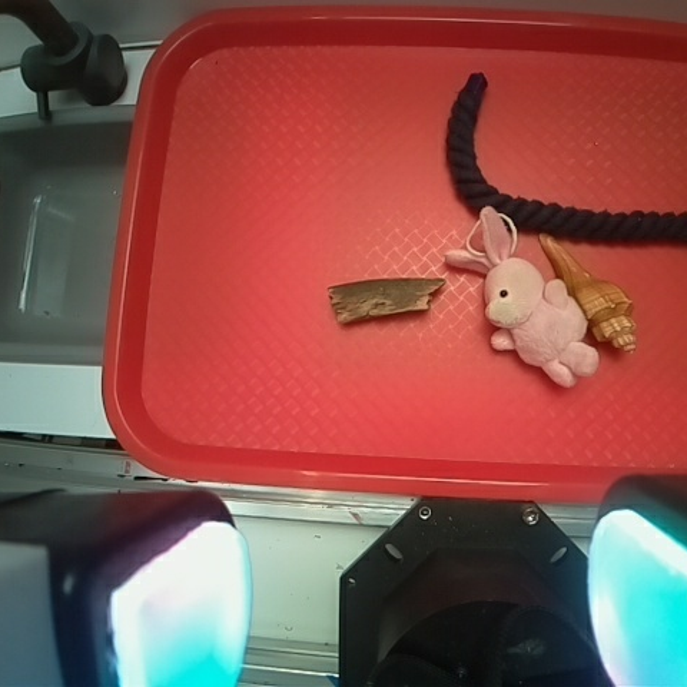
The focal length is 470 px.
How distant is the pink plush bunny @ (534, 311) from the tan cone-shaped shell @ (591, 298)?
0.036 m

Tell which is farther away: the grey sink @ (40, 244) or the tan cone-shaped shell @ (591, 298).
the grey sink

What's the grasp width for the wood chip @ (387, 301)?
0.022 m

